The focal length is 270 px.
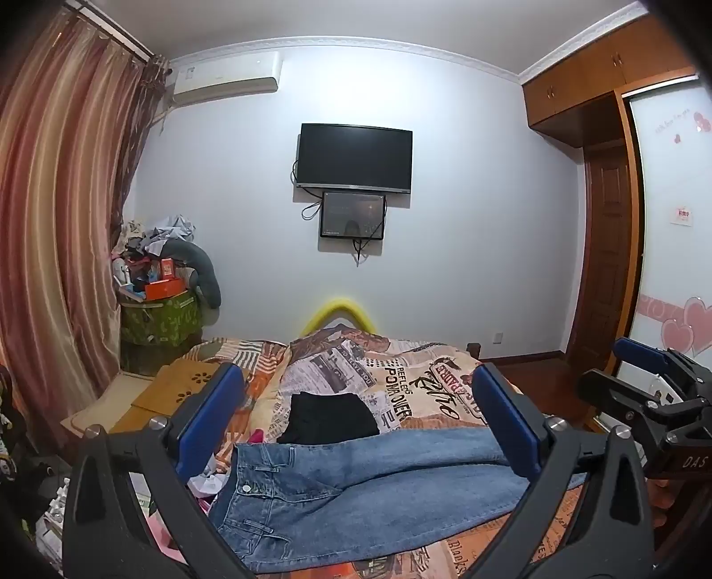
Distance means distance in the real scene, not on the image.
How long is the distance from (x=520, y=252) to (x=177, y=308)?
2.448 metres

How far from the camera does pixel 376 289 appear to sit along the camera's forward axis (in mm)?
1839

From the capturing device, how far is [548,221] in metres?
1.843

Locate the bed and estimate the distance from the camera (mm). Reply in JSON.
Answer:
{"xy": [400, 374], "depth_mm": 913}

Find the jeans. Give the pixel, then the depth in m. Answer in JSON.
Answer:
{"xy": [356, 485], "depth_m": 0.402}

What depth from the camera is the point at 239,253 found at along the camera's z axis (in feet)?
5.624

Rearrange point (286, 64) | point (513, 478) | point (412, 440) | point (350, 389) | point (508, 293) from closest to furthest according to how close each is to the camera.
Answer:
1. point (513, 478)
2. point (412, 440)
3. point (350, 389)
4. point (286, 64)
5. point (508, 293)

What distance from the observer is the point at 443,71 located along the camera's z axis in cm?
154.1

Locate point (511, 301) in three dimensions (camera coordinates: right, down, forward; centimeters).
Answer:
(123.7, 10.5, 195.3)

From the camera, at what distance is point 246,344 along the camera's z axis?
1.206 meters

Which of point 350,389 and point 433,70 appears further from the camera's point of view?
point 433,70

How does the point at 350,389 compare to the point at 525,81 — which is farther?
the point at 525,81

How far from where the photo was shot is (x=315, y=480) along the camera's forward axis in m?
0.439

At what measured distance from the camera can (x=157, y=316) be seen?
1.284 metres

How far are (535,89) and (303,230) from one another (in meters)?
2.210

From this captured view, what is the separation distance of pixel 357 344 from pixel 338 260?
85.2 centimetres

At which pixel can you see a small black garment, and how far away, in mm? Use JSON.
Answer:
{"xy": [329, 416], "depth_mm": 698}

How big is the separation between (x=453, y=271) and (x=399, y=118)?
114.6cm

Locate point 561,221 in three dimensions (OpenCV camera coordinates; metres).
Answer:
(1.780, -0.585, 1.851)

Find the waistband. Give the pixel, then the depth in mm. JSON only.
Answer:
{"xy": [249, 480], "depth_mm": 400}

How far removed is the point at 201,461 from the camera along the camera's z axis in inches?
2.79
